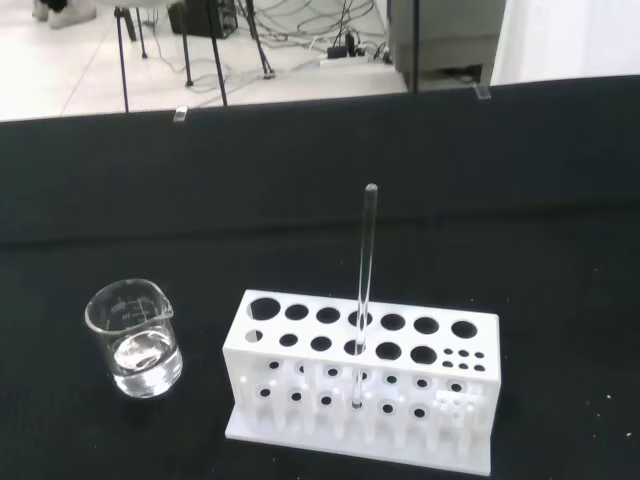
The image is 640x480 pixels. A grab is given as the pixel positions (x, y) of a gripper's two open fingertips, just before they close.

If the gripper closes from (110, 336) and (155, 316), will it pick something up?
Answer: No

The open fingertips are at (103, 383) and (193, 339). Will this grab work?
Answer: No

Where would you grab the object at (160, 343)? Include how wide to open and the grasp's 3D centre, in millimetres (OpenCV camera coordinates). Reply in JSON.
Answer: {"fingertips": [[83, 345], [180, 307]], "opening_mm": 90, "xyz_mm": [-175, 79, 567]}

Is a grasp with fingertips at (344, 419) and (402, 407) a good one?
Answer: No

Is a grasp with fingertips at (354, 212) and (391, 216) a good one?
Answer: Yes

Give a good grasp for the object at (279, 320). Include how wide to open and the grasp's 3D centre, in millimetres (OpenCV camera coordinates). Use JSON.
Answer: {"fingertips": [[353, 235], [360, 209]], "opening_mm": 30, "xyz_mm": [24, -13, 429]}

